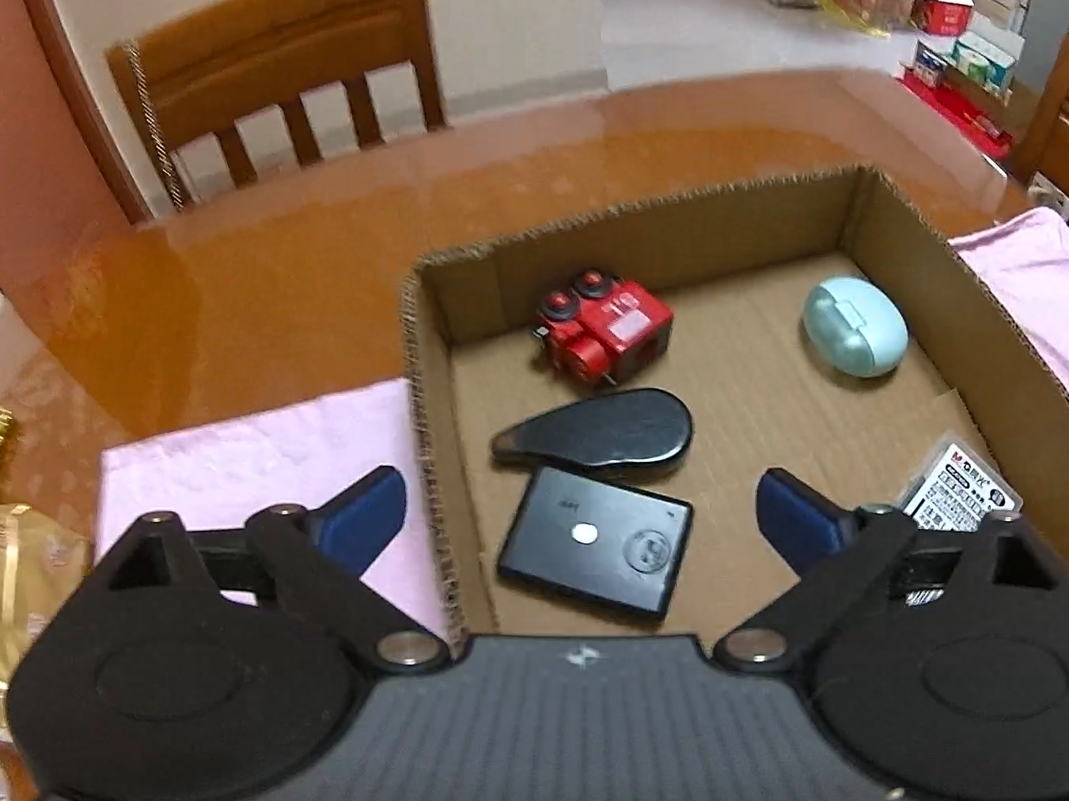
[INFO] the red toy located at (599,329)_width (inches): 2.2
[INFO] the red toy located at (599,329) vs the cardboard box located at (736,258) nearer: red toy
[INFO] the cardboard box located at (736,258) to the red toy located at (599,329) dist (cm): 9.8
